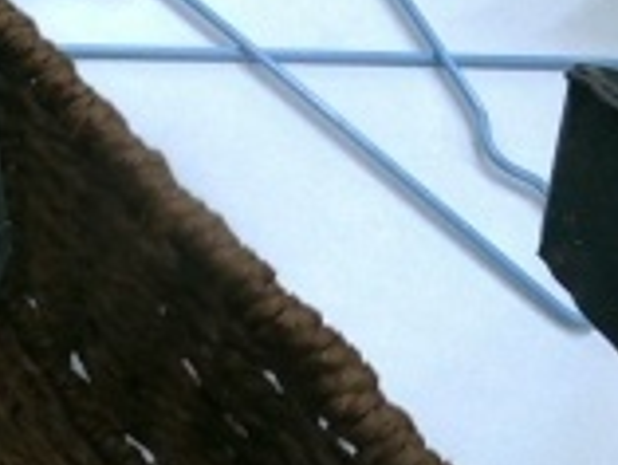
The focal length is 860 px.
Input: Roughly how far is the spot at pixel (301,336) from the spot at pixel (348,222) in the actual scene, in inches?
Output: 6.6 in
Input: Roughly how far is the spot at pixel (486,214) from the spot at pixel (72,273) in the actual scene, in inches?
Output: 6.9 in
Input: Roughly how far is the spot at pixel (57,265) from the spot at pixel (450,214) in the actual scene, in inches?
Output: 6.3 in
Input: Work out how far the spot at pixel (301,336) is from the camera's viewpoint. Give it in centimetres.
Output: 13.4 cm
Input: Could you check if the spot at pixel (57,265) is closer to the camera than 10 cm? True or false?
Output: false
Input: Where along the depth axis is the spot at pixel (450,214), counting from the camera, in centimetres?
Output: 31.2 cm
